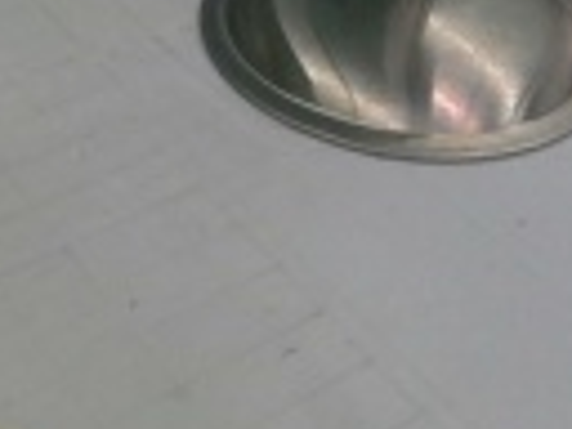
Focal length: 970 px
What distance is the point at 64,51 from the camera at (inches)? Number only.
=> 13.6
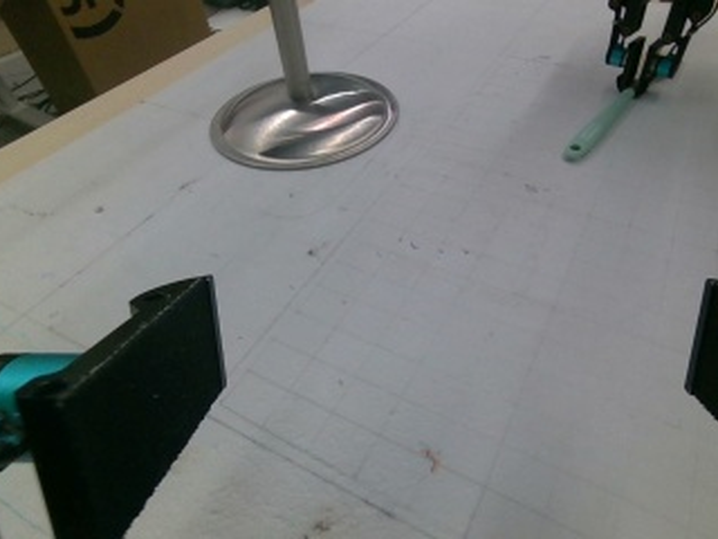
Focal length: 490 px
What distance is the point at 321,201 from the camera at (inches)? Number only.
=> 12.6
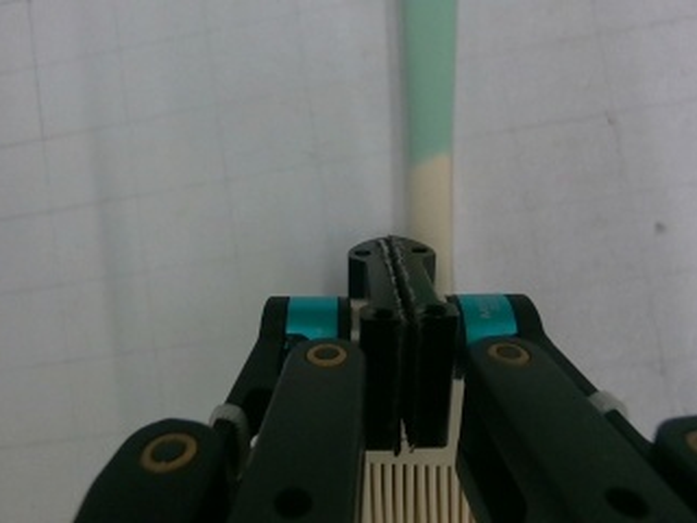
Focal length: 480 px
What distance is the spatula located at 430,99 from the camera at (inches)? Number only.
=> 4.6
